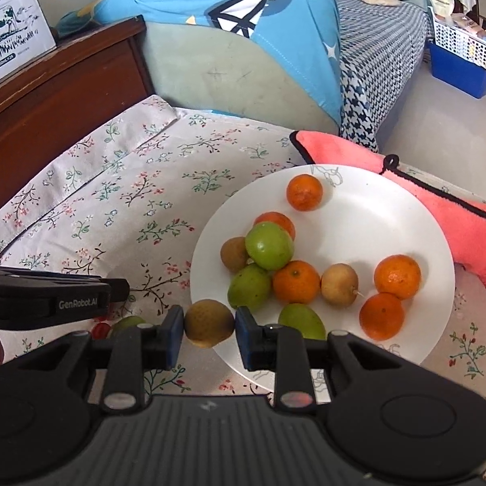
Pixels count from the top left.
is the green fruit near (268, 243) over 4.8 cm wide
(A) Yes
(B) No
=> B
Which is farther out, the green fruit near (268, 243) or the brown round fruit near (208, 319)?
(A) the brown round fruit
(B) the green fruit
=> B
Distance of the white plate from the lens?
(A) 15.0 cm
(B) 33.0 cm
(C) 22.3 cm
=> C
